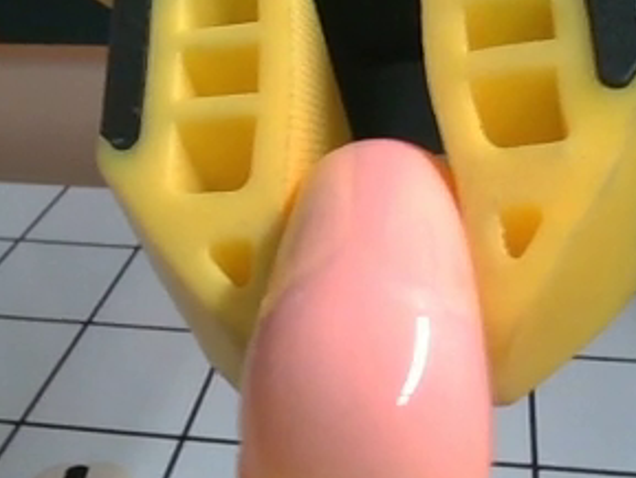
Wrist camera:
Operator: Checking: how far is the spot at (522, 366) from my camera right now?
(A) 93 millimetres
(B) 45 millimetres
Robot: (A) 93 millimetres
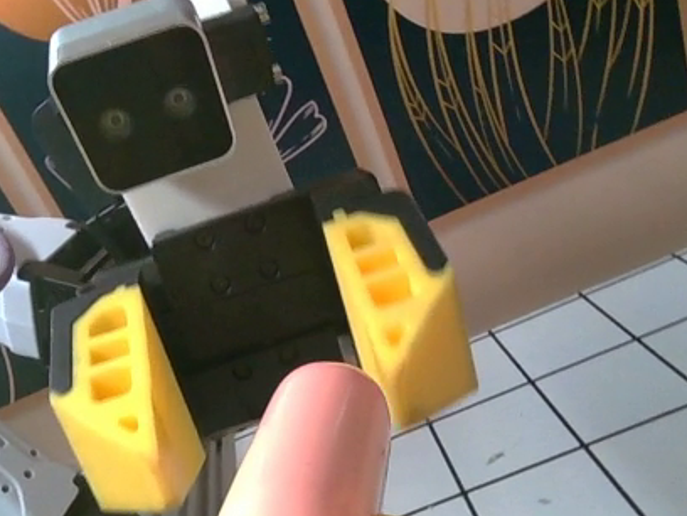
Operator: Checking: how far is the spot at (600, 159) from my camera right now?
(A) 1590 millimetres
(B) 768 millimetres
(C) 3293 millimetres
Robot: (B) 768 millimetres
